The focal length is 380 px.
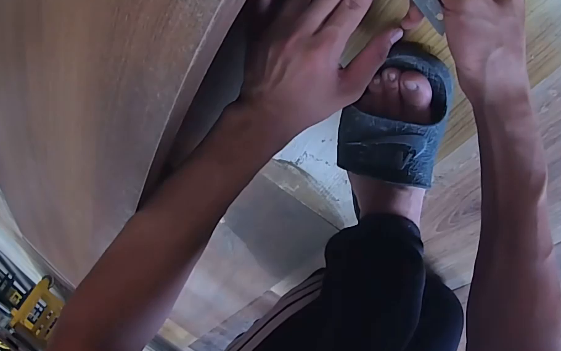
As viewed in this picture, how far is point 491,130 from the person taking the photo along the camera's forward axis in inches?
9.64

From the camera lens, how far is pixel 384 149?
14.46 inches

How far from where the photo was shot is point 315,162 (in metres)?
0.524

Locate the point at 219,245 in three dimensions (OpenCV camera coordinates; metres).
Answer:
(-0.135, 0.153, 0.823)

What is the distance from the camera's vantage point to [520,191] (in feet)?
0.786

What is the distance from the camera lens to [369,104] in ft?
1.227

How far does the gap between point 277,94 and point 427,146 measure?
0.514ft

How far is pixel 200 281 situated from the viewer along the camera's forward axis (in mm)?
1072

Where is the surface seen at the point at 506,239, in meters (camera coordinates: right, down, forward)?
(0.171, 0.046, 0.248)

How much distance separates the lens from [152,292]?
0.296 m

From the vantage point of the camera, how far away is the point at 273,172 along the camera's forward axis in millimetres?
571

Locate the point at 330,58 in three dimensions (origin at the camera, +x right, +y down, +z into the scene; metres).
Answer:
(0.038, -0.093, 0.290)

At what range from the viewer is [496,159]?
24.9 cm

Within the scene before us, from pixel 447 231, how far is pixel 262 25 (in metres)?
0.368
